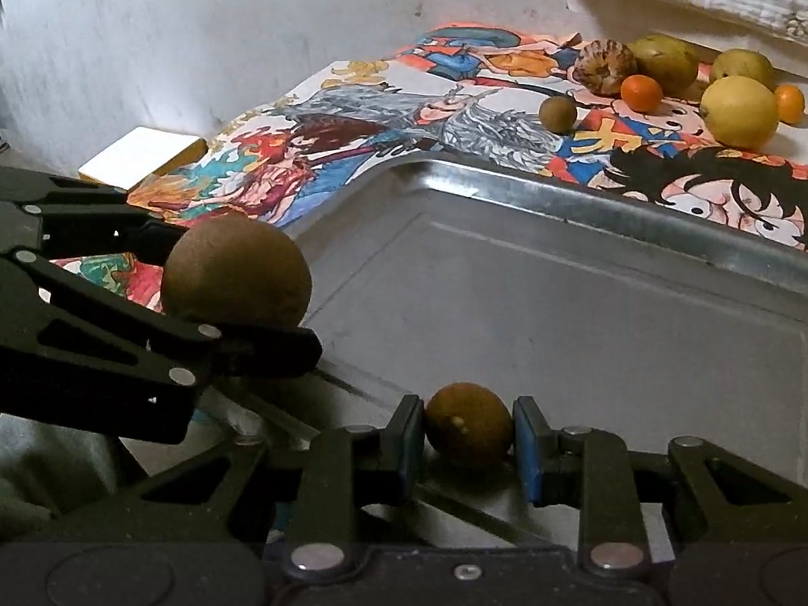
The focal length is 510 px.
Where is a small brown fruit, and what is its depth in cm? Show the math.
Position in the image: (468, 425)
Opposite edges: (468, 382), (468, 471)
Size in the image = 471 - 382 = 89 px
Real size ≈ 2.6 cm
Depth = focal length · real size / size in the image = 510 · 2.6 / 89 = 14.9 cm
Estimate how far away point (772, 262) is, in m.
0.228
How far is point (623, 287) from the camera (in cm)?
23.1
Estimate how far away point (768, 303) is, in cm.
21.7
